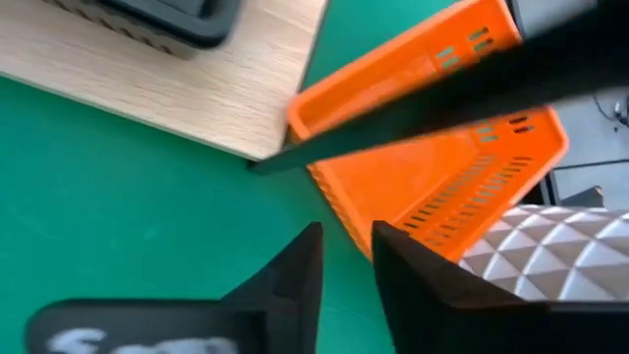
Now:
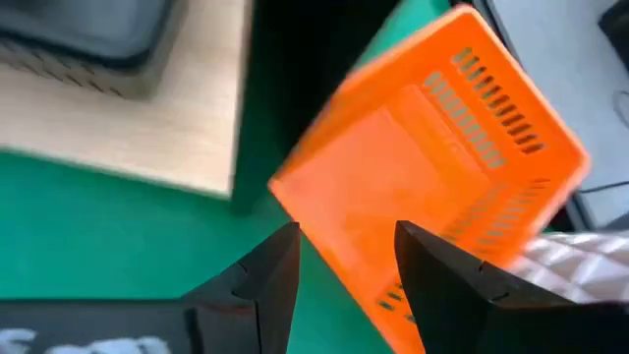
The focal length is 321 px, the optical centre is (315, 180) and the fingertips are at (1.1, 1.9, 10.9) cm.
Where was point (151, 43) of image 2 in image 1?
[229, 24]
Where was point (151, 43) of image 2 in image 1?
[229, 24]
